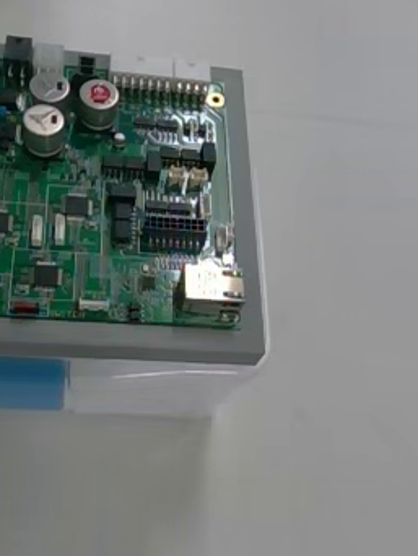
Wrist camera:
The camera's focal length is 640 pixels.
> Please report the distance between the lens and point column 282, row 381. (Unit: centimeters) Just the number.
42.3
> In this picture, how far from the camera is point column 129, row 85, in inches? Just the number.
12.5
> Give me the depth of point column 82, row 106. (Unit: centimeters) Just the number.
29.7
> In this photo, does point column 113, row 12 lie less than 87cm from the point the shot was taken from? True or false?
True.
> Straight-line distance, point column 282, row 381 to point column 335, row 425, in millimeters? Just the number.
45
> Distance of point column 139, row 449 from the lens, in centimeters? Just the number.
38.2
